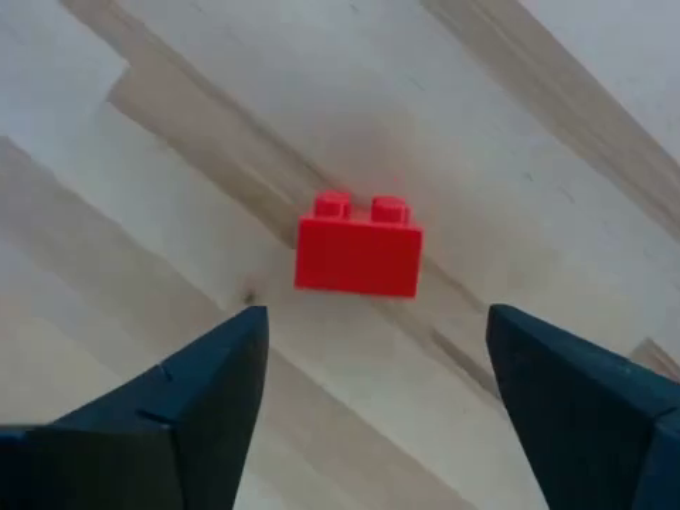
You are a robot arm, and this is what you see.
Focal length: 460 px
Input: Quick one: depth of pixel <293, 172>? Round it.
Output: Around 0.15 metres.
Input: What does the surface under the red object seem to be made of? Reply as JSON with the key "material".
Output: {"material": "wood"}
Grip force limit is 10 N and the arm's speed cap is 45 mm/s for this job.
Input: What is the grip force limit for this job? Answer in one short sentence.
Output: The grip force limit is 10 N.
Input: Nearer to camera: the small two-stud block at <359, 252>, or pixel <63, 264>?
Output: The small two-stud block at <359, 252> is the nearer one.
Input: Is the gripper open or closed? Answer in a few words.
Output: The gripper is open.
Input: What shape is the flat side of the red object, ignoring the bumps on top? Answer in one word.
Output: Rectangular
Input: Pixel <29, 187> — depth? Round it.
Output: Pixel <29, 187> sits about 0.15 metres away.
Input: What distance is pixel <624, 235> from the camera at? Round it.
Output: Pixel <624, 235> sits about 0.14 metres away.
